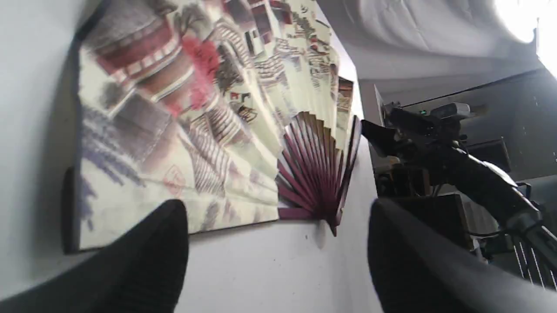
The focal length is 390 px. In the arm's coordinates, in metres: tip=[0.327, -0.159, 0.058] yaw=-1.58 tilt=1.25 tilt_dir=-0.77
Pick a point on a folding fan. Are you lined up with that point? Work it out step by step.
Folding fan: pixel (217, 131)
Spot straight below the gripper: (87, 245)
Gap right in the image ~ 0.093 m
Gap up in the image ~ 0.088 m
Image right, in the arm's axes = (cos(yaw), sin(yaw)) = (cos(-1.58), sin(-1.58)) = (-0.009, -1.000)
Image up, in the arm's axes = (-sin(yaw), cos(yaw)) = (1.000, -0.009)
Move = gap right * image right + gap up * image up = 0.093 * (-0.009, -1.000) + 0.088 * (1.000, -0.009) = (0.087, -0.094) m
New position = tip + move = (0.327, -0.159) + (0.087, -0.094) = (0.414, -0.253) m
Distance to move = sqrt(0.087**2 + (-0.094)**2) = 0.128 m
Lined up (within 0.02 m)? 0.128 >= 0.02, so no
